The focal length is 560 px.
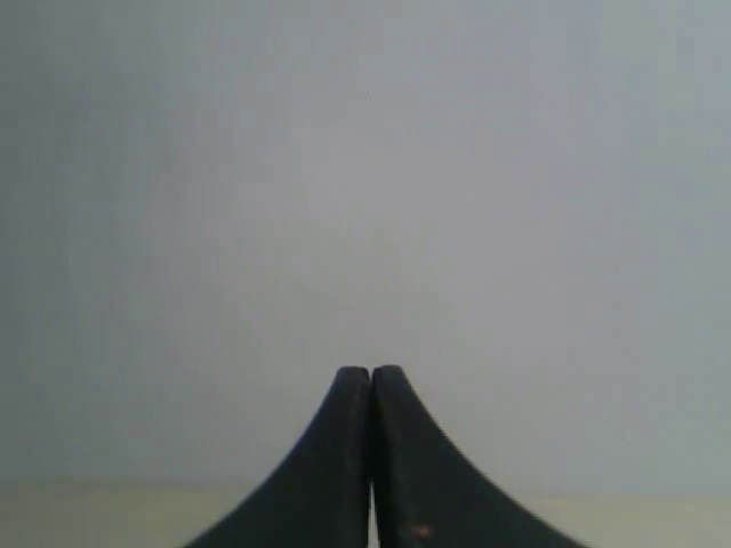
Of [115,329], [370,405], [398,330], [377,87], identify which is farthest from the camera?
[115,329]

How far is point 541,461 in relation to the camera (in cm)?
68.7

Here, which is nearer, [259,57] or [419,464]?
[419,464]

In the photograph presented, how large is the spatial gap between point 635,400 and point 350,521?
67.9 cm

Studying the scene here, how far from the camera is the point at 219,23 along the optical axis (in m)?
0.64

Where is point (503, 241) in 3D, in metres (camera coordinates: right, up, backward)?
(0.158, 0.013, -0.634)

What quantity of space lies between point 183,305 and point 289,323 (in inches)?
5.52

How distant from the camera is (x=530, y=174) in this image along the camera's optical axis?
2.002 feet

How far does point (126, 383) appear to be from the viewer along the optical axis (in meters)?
0.75

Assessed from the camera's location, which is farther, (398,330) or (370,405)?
(398,330)

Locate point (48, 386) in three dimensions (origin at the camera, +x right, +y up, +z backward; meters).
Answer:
(-0.428, -0.182, -0.774)

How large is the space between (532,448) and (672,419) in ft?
0.52

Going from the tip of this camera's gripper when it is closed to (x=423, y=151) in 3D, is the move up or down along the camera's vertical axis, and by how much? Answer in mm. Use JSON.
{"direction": "up", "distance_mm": 147}

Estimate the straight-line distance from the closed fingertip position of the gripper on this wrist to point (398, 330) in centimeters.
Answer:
56.3

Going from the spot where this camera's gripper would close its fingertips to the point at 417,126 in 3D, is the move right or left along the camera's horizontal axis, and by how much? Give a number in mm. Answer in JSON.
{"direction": "right", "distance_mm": 59}

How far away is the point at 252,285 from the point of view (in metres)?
0.70

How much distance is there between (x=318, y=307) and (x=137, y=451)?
1.087 ft

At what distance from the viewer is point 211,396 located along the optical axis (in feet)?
2.41

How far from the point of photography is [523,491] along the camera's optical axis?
0.69 metres

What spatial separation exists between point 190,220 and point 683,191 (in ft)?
1.82

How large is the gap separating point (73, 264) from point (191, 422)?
0.26 m

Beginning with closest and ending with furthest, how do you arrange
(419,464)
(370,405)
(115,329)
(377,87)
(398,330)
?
(419,464)
(370,405)
(377,87)
(398,330)
(115,329)

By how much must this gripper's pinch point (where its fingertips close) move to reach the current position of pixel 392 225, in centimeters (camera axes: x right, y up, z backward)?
(3.2, 6.6, -53.2)

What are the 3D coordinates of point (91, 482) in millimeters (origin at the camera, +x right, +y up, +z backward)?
(-375, -317, -786)

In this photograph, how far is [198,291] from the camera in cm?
71.1

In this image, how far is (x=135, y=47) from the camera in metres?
0.66

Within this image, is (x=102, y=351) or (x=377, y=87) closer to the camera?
(x=377, y=87)
